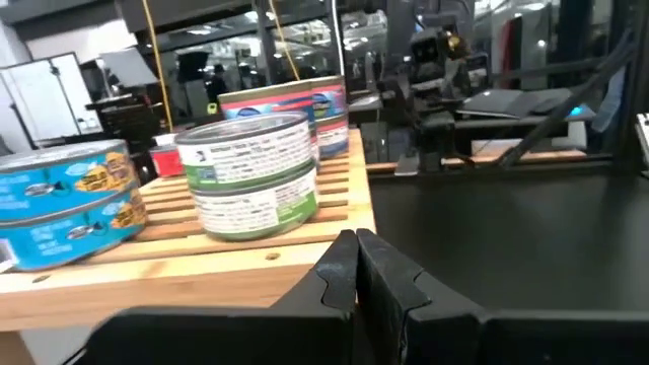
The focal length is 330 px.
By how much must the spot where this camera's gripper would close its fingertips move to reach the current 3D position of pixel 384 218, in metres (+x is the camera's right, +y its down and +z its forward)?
(0.089, 0.037, 0.456)

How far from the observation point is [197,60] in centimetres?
324.7

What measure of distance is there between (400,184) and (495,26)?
3081 mm

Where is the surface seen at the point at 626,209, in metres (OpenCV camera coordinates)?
(0.433, 0.034, 0.471)

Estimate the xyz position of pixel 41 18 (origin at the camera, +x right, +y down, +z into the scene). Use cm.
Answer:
(-293.3, -171.1, 333.4)

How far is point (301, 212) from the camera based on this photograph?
19.8 centimetres

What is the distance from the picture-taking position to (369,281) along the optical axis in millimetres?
85

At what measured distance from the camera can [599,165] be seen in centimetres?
64.9

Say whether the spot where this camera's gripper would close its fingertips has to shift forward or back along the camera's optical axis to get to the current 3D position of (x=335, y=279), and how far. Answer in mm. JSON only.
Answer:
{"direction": "back", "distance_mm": 40}

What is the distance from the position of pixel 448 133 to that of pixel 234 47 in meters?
3.02

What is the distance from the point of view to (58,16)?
3.30 meters

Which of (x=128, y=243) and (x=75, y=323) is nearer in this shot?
(x=75, y=323)

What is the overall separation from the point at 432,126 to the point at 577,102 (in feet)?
0.97

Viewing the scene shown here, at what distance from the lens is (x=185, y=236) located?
0.21 metres

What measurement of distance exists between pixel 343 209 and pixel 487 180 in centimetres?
53.4

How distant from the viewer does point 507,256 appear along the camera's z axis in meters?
0.41

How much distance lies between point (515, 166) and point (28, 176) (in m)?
0.79

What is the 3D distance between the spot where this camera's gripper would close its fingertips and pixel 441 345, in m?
0.07

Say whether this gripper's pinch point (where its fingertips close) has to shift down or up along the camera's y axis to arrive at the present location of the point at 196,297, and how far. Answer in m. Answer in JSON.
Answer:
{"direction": "down", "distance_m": 0.038}

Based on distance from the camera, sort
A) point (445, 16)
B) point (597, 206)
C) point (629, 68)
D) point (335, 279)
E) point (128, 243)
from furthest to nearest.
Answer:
point (629, 68) > point (445, 16) > point (597, 206) > point (128, 243) > point (335, 279)

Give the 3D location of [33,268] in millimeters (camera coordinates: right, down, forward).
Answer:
(-166, 47, 184)

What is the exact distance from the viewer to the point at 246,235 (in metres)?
0.19

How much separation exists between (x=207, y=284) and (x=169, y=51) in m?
3.71

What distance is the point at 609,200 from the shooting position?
0.50 m

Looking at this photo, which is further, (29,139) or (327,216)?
(29,139)

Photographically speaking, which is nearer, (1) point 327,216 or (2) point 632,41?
(1) point 327,216

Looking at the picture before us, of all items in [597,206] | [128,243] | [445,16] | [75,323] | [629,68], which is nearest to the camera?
[75,323]
